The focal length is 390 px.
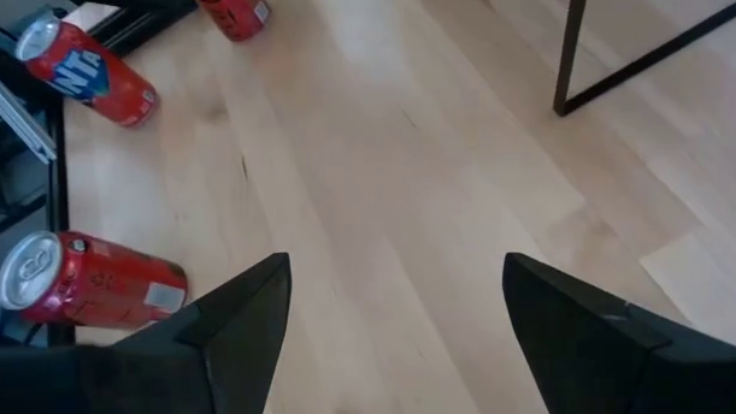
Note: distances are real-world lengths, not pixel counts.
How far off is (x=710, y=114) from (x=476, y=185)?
0.548 ft

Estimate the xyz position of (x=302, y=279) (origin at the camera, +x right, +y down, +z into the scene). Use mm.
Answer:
(-55, 61, 330)

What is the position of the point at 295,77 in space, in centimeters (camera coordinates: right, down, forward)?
(-7.8, -13.9, 42.1)

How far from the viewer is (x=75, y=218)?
45.1 centimetres

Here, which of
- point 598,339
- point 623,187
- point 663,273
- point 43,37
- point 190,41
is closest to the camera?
point 598,339

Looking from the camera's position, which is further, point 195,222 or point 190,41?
point 190,41

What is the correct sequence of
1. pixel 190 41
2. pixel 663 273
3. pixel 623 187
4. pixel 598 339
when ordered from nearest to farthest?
pixel 598 339, pixel 663 273, pixel 623 187, pixel 190 41

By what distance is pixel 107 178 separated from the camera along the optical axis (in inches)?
18.03

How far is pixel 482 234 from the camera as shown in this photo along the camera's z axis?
0.976 feet

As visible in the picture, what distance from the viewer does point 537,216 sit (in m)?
0.290

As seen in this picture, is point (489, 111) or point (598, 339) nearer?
point (598, 339)

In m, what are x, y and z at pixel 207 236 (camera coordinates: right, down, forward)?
(-0.155, 0.029, 0.378)

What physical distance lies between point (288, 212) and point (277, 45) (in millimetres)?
214

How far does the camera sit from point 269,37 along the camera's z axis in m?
0.460

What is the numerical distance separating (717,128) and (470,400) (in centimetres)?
25.4

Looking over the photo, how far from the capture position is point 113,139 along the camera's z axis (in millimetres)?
482

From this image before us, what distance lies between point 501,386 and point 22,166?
249.7 cm

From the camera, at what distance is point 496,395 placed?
256mm

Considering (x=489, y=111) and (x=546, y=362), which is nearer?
(x=546, y=362)

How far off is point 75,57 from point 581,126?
47.0cm

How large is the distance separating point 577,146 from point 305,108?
25.1cm

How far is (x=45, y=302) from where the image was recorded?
0.251 metres

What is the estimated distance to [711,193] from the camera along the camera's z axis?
26.1cm
